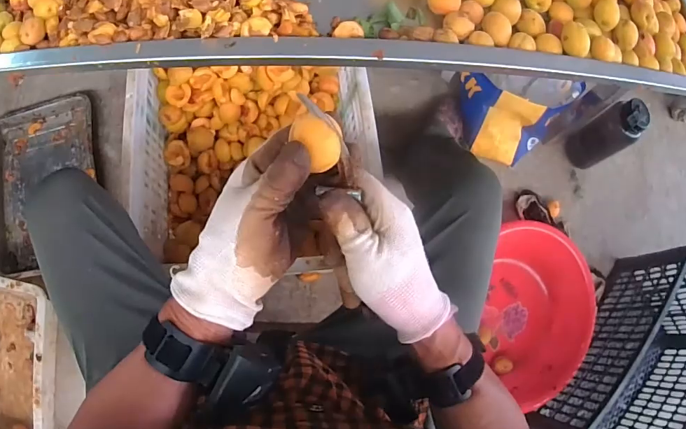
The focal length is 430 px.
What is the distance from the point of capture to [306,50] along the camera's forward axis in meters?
0.416

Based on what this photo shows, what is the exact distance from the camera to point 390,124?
38.61 inches

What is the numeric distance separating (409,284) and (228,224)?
5.05 inches

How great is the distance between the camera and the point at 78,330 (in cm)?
38.7

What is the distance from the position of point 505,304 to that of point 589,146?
44.5cm

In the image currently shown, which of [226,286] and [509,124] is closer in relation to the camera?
[226,286]

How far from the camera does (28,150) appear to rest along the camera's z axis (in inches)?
31.29

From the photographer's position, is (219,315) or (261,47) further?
(261,47)

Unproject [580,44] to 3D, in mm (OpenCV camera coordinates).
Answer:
(327, -203, 476)

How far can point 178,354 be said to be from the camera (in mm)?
271

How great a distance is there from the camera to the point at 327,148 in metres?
0.276

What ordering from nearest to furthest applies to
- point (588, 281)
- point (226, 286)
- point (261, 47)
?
point (226, 286), point (261, 47), point (588, 281)

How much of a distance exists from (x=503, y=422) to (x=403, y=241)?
0.182m

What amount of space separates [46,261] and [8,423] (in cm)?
65.9

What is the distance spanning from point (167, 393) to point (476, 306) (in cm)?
35.0

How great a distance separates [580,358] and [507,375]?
0.563 feet

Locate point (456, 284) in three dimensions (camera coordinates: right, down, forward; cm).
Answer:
(12.4, 7.8, 45.3)

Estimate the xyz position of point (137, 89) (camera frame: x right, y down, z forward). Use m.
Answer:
(-0.309, -0.187, 0.579)

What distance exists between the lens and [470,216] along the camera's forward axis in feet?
1.504

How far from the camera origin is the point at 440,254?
45.1cm

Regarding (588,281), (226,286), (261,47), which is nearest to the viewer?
(226,286)

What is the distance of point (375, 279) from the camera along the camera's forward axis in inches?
11.27
